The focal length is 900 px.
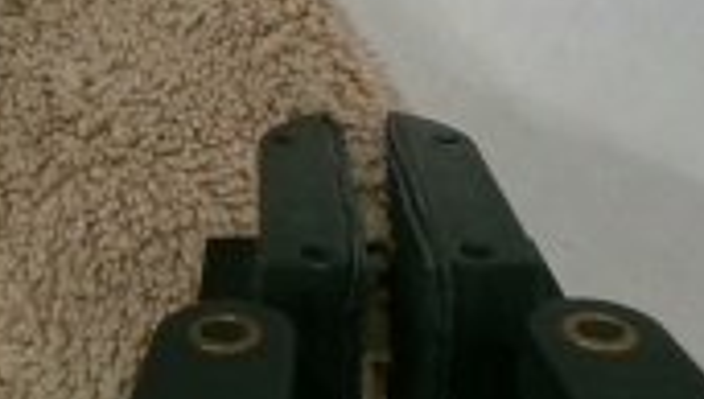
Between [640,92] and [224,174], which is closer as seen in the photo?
[224,174]

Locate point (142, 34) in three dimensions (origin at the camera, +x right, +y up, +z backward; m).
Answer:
(-0.027, 0.021, -0.113)

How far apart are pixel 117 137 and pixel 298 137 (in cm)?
2.2

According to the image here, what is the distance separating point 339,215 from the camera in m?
0.08

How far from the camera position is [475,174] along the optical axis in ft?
0.28

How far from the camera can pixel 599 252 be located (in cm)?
11.5

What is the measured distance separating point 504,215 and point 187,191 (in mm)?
37

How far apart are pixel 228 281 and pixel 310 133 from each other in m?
0.02

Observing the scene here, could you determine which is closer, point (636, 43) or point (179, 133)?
point (179, 133)

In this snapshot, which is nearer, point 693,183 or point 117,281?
point 117,281

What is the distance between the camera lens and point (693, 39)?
0.402 ft

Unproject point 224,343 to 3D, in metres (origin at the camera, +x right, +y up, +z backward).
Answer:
(-0.010, -0.011, -0.069)

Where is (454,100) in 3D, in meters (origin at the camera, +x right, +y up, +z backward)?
(0.014, 0.014, -0.128)

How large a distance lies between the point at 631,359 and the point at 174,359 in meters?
0.03

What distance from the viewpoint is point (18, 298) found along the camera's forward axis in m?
0.10

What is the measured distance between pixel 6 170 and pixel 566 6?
3.14 inches

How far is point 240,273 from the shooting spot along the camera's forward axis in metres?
0.09

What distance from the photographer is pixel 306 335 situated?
0.246 ft

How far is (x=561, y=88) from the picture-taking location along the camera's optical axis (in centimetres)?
12.5

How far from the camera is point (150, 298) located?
9.3 cm

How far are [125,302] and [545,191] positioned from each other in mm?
57
